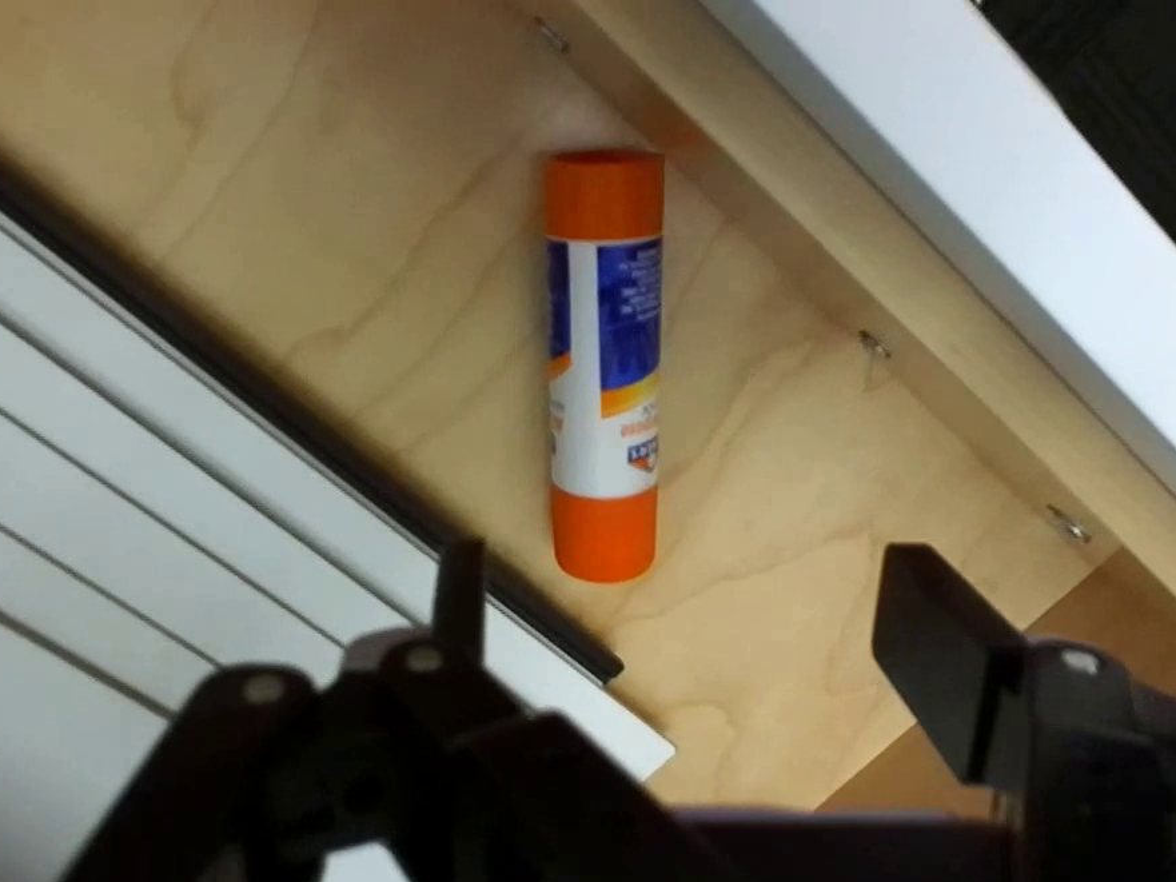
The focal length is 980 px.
> Is the glue stick small enough across to fit a 40 mm opening?
Yep.
> How long is the glue stick please, in millimetres? Roughly is fine. Just the number.
106
